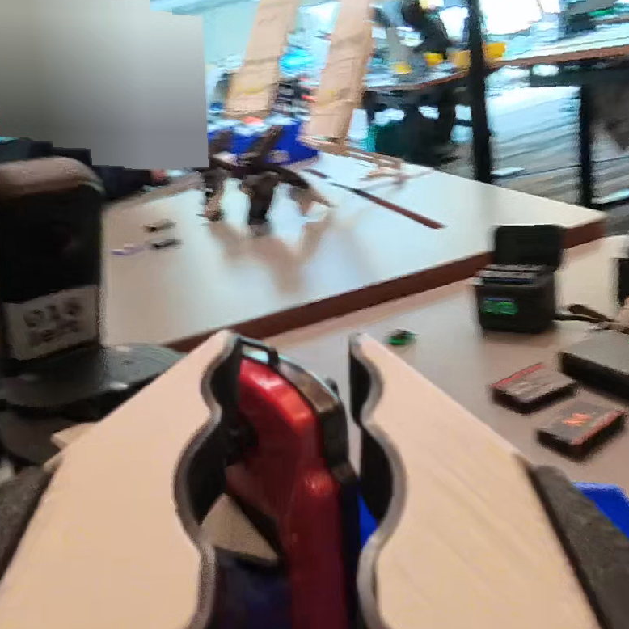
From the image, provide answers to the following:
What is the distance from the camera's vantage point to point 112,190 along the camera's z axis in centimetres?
233.2

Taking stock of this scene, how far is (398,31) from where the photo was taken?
15.928 ft

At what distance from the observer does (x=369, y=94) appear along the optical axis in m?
5.189

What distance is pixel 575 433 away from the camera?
451 mm

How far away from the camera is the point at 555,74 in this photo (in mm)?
2986

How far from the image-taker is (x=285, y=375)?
173mm
